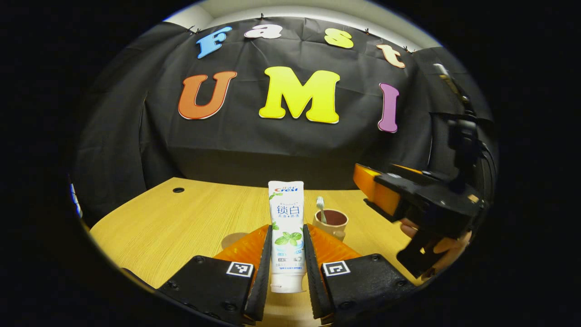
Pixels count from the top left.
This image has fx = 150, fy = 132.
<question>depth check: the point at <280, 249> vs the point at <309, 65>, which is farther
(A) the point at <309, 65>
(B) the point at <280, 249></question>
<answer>(A) the point at <309, 65></answer>
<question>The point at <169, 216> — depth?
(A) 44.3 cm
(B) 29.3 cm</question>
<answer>(B) 29.3 cm</answer>
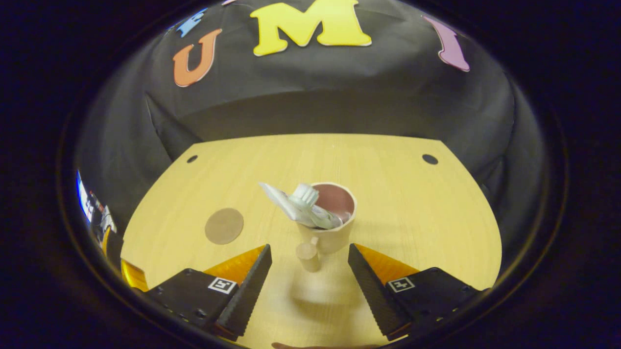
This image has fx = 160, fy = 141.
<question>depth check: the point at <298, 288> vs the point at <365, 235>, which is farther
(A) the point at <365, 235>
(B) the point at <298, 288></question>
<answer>(A) the point at <365, 235></answer>
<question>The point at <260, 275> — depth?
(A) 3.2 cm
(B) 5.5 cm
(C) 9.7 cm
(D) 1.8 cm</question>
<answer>(C) 9.7 cm</answer>
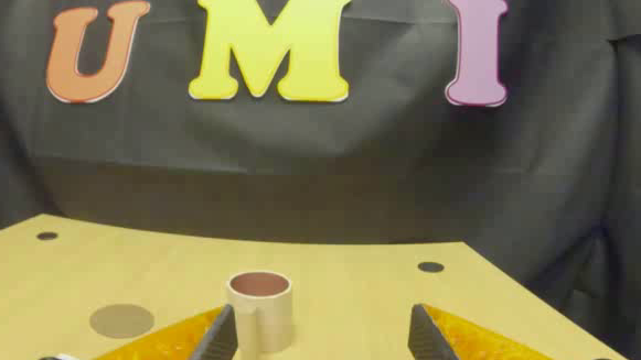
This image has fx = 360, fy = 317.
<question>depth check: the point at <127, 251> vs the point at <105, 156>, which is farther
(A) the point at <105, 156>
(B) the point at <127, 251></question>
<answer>(A) the point at <105, 156></answer>
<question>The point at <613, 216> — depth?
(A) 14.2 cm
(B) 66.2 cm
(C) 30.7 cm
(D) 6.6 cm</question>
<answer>(B) 66.2 cm</answer>
